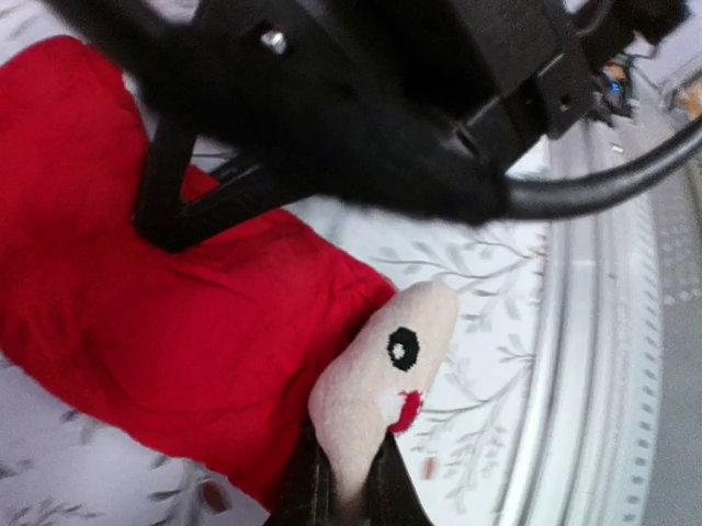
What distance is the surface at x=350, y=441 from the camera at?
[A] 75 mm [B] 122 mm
A
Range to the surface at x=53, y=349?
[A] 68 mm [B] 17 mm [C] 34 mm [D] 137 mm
A
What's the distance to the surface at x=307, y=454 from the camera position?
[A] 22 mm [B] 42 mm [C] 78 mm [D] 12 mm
C
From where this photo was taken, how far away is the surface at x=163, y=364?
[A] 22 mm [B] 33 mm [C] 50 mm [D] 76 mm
D
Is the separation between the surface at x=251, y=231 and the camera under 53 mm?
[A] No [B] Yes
A
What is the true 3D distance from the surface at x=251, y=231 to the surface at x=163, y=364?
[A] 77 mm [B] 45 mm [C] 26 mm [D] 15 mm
B
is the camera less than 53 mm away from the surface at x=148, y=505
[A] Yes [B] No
B
